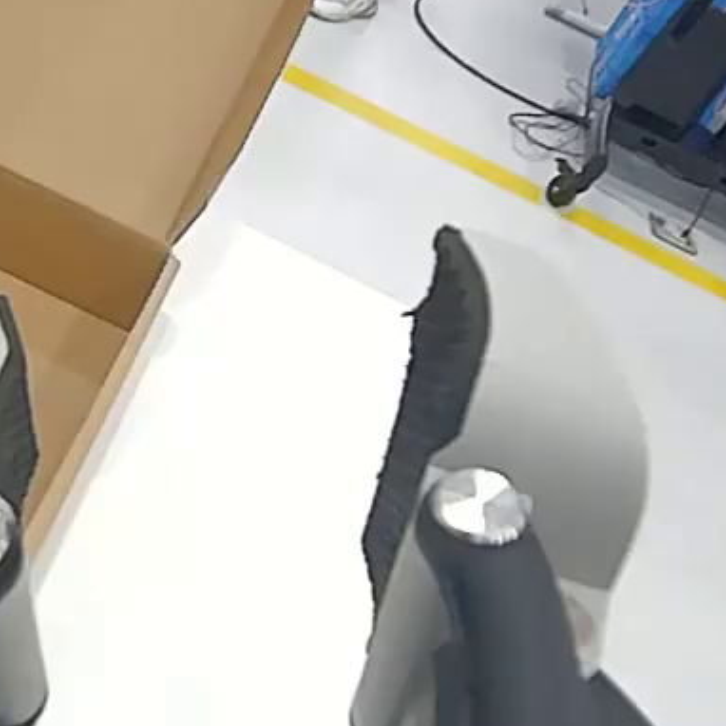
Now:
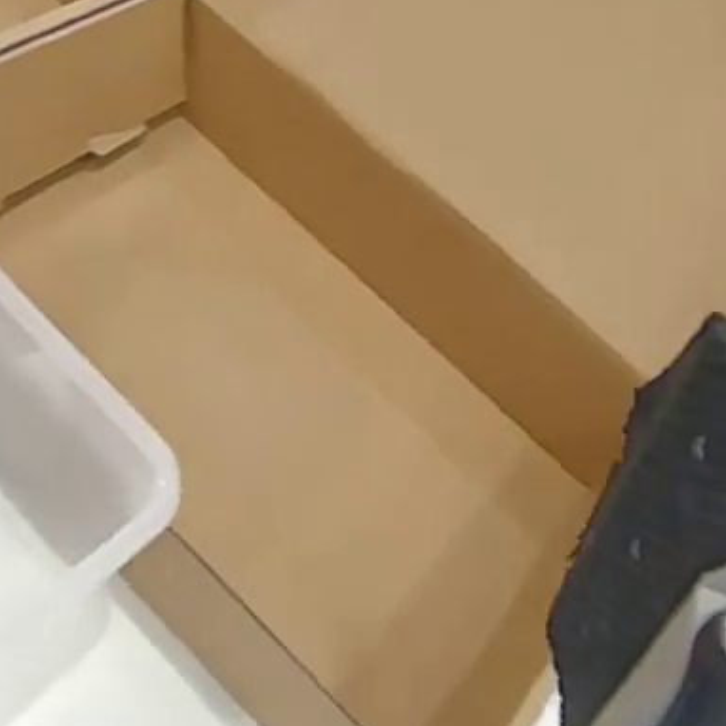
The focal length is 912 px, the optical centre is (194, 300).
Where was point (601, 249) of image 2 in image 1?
[73, 141]
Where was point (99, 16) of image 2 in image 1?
out of view
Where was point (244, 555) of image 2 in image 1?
out of view
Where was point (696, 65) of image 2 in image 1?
out of view
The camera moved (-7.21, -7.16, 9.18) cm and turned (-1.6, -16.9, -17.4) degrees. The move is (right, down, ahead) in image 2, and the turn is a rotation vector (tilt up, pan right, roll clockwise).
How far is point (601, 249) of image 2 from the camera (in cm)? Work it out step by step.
In image 1: (73, 141)
Lens distortion: too large to triangulate
Estimated depth ≈ 39.9 cm
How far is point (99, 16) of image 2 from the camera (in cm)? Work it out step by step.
In image 1: out of view, so can't triangulate
Estimated depth ≈ 42.0 cm
